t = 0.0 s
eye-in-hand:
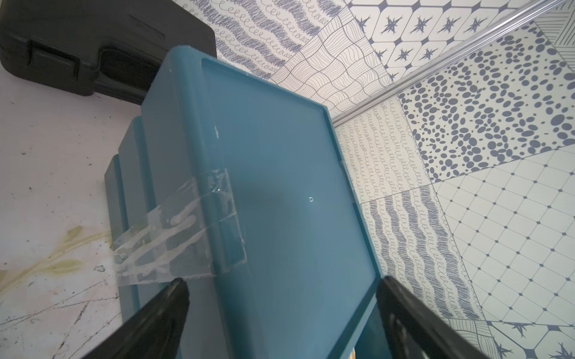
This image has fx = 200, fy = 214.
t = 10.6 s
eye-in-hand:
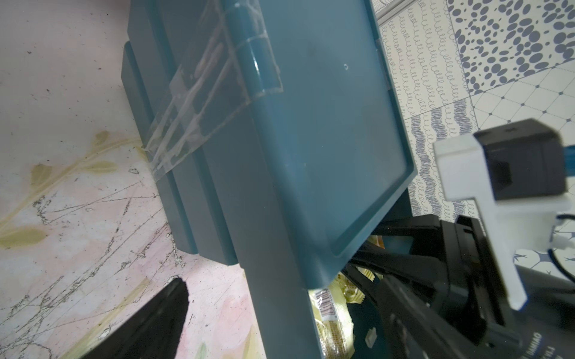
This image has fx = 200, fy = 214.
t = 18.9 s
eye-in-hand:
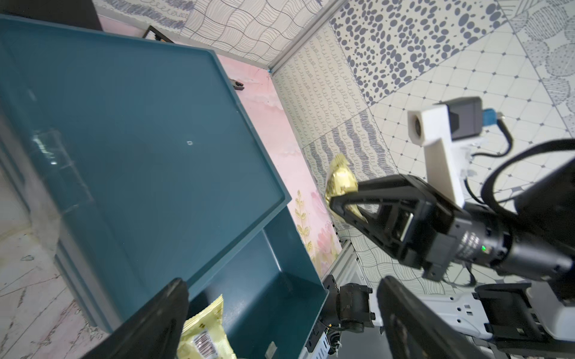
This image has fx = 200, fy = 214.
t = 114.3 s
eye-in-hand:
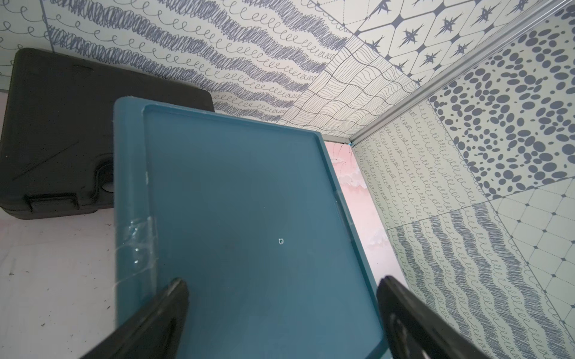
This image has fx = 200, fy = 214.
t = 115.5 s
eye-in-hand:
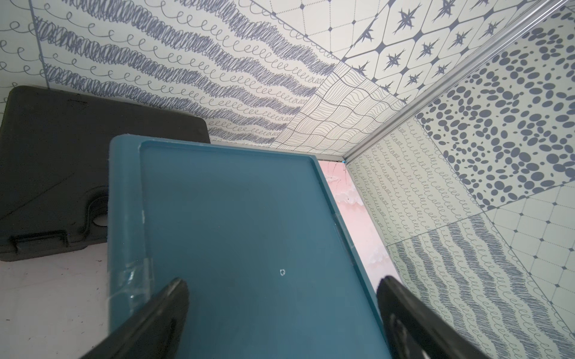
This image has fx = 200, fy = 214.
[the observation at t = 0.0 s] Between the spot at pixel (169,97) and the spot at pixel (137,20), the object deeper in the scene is the spot at pixel (137,20).
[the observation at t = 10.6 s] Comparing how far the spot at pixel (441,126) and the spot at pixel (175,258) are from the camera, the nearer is the spot at pixel (175,258).
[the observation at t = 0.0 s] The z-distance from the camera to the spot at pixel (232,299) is 9.4 cm.
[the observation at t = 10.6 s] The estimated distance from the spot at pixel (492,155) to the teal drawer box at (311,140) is 9.0 cm.
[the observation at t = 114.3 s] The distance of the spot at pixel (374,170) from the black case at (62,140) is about 80.8 cm.
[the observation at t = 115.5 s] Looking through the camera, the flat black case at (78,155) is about 24.1 cm away.
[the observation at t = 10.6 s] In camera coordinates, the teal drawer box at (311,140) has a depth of 10.4 cm.
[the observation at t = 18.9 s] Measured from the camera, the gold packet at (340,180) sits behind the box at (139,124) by 4.0 cm.
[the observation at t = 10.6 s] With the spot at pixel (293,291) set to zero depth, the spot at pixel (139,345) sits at -3.5 cm.
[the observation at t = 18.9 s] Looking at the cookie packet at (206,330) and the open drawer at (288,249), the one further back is the open drawer.
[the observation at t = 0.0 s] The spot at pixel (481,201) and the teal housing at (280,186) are 68.8 cm apart.
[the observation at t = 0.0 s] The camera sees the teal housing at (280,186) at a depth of 14.5 cm.
